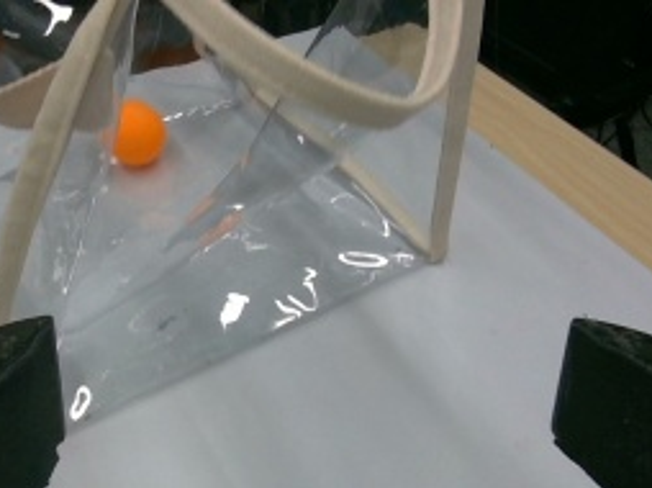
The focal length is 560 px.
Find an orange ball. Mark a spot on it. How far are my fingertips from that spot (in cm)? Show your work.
Where the fingertips would meet: at (305, 340), depth ~ 11.2 cm
Orange ball: at (142, 132), depth ~ 36.8 cm
Ahead = object depth - fingertip depth = 36.8 - 11.2 = 25.6 cm
Right of the fingertips ~ -8.7 cm
Down from the fingertips ~ -12.2 cm
Straight-line distance = sqrt(ahead**2 + right**2 + down**2) = sqrt(25.6**2 + (-8.7)**2 + (-12.2)**2) = 29.7 cm
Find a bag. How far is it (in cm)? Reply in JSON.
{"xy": [183, 252], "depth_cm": 32.9}
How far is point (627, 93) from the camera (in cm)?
140.8
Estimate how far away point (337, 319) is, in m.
0.302
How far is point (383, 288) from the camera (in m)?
0.315
